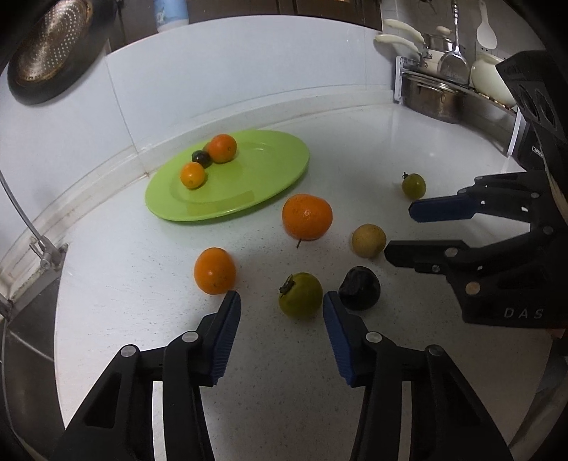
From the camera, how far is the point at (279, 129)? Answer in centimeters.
37.1 centimeters
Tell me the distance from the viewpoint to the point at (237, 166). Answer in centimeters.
27.6 centimeters
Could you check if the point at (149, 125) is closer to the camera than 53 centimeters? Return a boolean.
true
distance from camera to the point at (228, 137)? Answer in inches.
10.7 inches
